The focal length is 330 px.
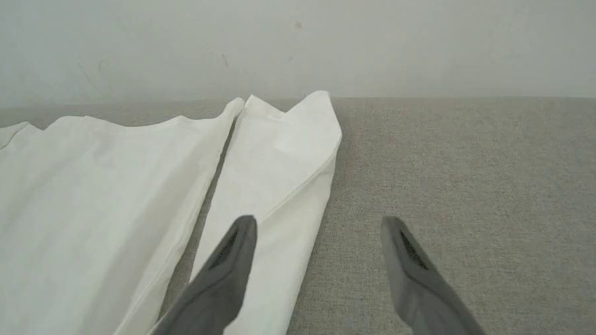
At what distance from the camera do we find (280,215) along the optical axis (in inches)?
8.67

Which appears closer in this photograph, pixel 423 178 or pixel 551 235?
pixel 551 235

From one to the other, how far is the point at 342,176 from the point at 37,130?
31.5 cm

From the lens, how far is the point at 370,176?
0.258m

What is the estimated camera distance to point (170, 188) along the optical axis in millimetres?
246

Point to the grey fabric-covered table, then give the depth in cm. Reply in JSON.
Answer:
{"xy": [527, 211], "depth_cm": 21.6}

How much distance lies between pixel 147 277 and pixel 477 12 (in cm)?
47.9

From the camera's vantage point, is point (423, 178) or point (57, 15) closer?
point (423, 178)

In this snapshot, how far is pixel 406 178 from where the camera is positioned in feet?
0.826

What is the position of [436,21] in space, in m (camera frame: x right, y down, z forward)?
(0.187, -0.198, 0.435)

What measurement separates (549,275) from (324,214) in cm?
14.5

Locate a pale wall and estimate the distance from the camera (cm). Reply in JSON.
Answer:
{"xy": [323, 14], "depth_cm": 45.5}

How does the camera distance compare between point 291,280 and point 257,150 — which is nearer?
point 291,280

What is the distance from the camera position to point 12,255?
238 mm

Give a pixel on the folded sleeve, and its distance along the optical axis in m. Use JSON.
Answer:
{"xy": [283, 164], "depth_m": 0.275}

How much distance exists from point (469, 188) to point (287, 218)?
0.458 feet

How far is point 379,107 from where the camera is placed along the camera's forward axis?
0.352 metres

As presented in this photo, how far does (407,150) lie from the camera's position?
0.923ft

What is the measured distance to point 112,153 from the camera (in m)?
0.315

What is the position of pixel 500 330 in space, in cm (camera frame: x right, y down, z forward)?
(10.8, 8.8, 16.1)
